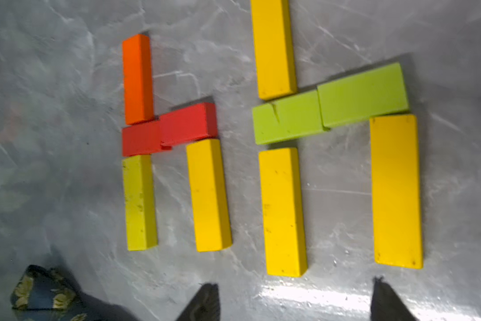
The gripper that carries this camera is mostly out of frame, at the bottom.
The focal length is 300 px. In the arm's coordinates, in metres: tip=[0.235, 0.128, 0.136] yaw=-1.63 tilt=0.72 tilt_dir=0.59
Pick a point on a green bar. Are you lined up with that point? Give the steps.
Green bar: pixel (368, 95)
Where the gripper would land if lowered straight down: (370, 227)
Offset right in the picture ≈ 0.001 m
Offset up in the picture ≈ 0.083 m
Picture right, in the arm's axes = (cos(yaw), sin(yaw)) = (cos(-1.63), sin(-1.63)) = (-0.059, -0.998)
Picture up, in the arm's axes = (-sin(yaw), cos(yaw)) = (0.998, -0.059)
Move = offset right × picture right + offset up × picture up = 0.001 × (-0.059, -0.998) + 0.083 × (0.998, -0.059) = (0.083, -0.006) m
Target = tip + move = (0.235, 0.128) + (0.083, -0.006) = (0.318, 0.122) m
Distance to move = √(0.083² + (-0.006)²) = 0.083 m
Lined up (within 0.02 m)? 0.083 ≥ 0.02, so no
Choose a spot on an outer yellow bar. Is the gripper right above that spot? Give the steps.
Outer yellow bar: pixel (206, 176)
Where the gripper would land if lowered straight down: (370, 227)
Offset right in the picture ≈ -0.141 m
Offset up in the picture ≈ 0.028 m
Picture right, in the arm's axes = (cos(yaw), sin(yaw)) = (cos(-1.63), sin(-1.63)) = (-0.059, -0.998)
Picture up, in the arm's axes = (-sin(yaw), cos(yaw)) = (0.998, -0.059)
Move = offset right × picture right + offset up × picture up = -0.141 × (-0.059, -0.998) + 0.028 × (0.998, -0.059) = (0.036, 0.139) m
Target = tip + move = (0.235, 0.128) + (0.036, 0.139) = (0.271, 0.267) m
Distance to move = √(0.036² + 0.139²) = 0.144 m
Lined up (within 0.02 m)? 0.144 ≥ 0.02, so no
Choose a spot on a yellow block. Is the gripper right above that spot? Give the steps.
Yellow block: pixel (398, 237)
Where the gripper would land if lowered straight down: (370, 227)
Offset right in the picture ≈ 0.017 m
Offset up in the picture ≈ -0.004 m
Picture right, in the arm's axes = (cos(yaw), sin(yaw)) = (cos(-1.63), sin(-1.63)) = (-0.059, -0.998)
Picture up, in the arm's axes = (-sin(yaw), cos(yaw)) = (0.998, -0.059)
Move = offset right × picture right + offset up × picture up = 0.017 × (-0.059, -0.998) + (-0.004) × (0.998, -0.059) = (-0.005, -0.017) m
Target = tip + move = (0.235, 0.128) + (-0.005, -0.017) = (0.230, 0.111) m
Distance to move = √((-0.005)² + (-0.017)²) = 0.018 m
Lined up (within 0.02 m)? 0.018 < 0.02, so yes
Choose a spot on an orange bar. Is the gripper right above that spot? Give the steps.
Orange bar: pixel (135, 47)
Where the gripper would land if lowered straight down: (370, 227)
Offset right in the picture ≈ -0.242 m
Offset up in the picture ≈ 0.153 m
Picture right, in the arm's axes = (cos(yaw), sin(yaw)) = (cos(-1.63), sin(-1.63)) = (-0.059, -0.998)
Picture up, in the arm's axes = (-sin(yaw), cos(yaw)) = (0.998, -0.059)
Move = offset right × picture right + offset up × picture up = -0.242 × (-0.059, -0.998) + 0.153 × (0.998, -0.059) = (0.167, 0.232) m
Target = tip + move = (0.235, 0.128) + (0.167, 0.232) = (0.402, 0.360) m
Distance to move = √(0.167² + 0.232²) = 0.286 m
Lined up (within 0.02 m)? 0.286 ≥ 0.02, so no
